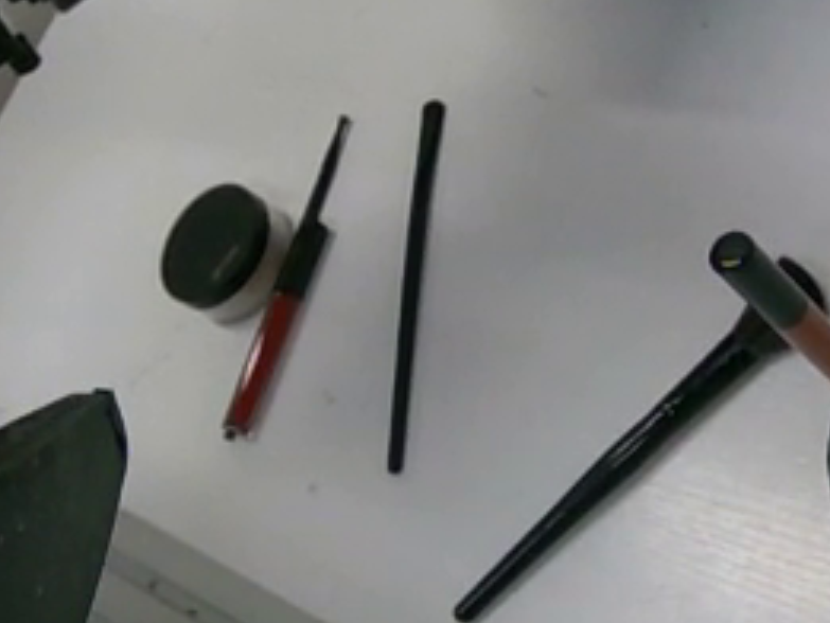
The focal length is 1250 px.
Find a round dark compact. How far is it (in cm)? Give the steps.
Pixel: (224, 246)
Endpoints: (197, 307), (253, 196)
Size in the image = sqrt((253 - 197)^2 + (307 - 196)^2) = 124 px
Physical size ≈ 5.7 cm
Distance = focal length * physical size / size in the image = 1250 * 5.7 / 124 = 57.5 cm
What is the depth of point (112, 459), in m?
0.15
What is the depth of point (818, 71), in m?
0.47
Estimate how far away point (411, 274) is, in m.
0.54
